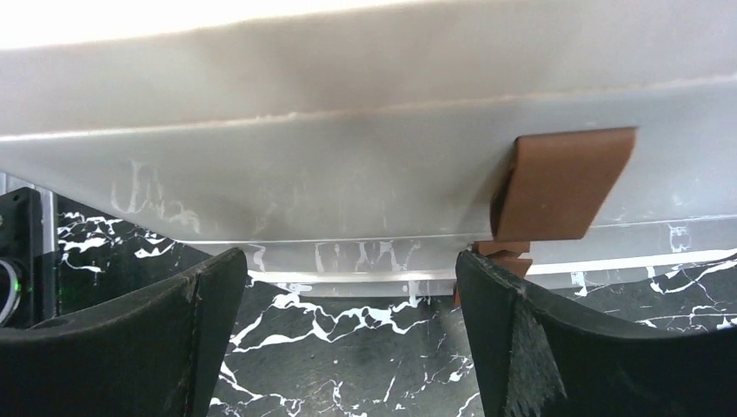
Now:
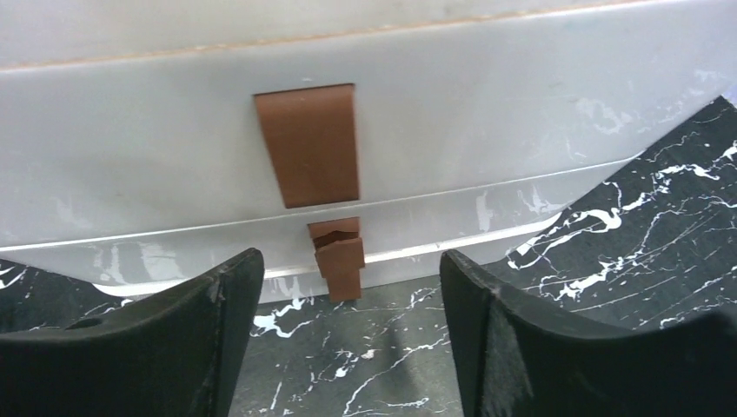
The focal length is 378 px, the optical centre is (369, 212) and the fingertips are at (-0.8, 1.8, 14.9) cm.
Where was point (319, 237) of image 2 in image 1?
[489, 254]
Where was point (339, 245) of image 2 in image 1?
[506, 261]
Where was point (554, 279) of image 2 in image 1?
[709, 310]
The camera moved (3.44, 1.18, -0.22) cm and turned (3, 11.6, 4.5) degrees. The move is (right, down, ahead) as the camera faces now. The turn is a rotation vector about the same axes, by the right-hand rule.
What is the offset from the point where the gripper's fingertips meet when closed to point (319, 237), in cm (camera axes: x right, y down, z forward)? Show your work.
Match in image 1: (489, 254)
Lens distortion: small
Without the rotation = (489, 254) rotated by (-3, -11.6, -4.5) degrees = (413, 266)
Disparity in x = 413 - 319 = 94 px
Pixels from centre = 413 - 369 = 44 px
Depth = (focal length × move right - pixels from centre × move ahead) / disparity = (378 × 3.44 - 44 × (-0.22)) / 94 = (1300.32 - (-9.68)) / 94 = 1310 / 94 = 13.9 cm
Right of the camera = (x - centre x) × depth / focal length = (319 - 369) × 13.9 / 378 = -1.8 cm
Down from the camera = (y - centre y) × depth / focal length = (237 - 212) × 13.9 / 378 = 0.9 cm
From the fingertips = (right, down, depth) - fingertips = (-1.8, 0.9, 13.9) - (-0.8, 1.8, 14.9) = (-1.0, -0.9, -1.0) cm
Would the fingertips close on that exact spot? maybe
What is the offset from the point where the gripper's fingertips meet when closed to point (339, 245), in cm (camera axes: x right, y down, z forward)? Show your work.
Match in image 1: (506, 261)
Lens distortion: small
Without the rotation = (506, 261) rotated by (-3, -11.6, -4.5) degrees = (429, 271)
Disparity in x = 429 - 339 = 90 px
Pixels from centre = 429 - 369 = 60 px
Depth = (focal length × move right - pixels from centre × move ahead) / disparity = (378 × 3.44 - 60 × (-0.22)) / 90 = (1300.32 - (-13.2)) / 90 = 1313.52 / 90 = 14.6 cm
Right of the camera = (x - centre x) × depth / focal length = (339 - 369) × 14.6 / 378 = -1.2 cm
Down from the camera = (y - centre y) × depth / focal length = (245 - 212) × 14.6 / 378 = 1.3 cm
From the fingertips = (right, down, depth) - fingertips = (-1.2, 1.3, 14.6) - (-0.8, 1.8, 14.9) = (-0.4, -0.5, -0.3) cm
Would the fingertips close on that exact spot? yes
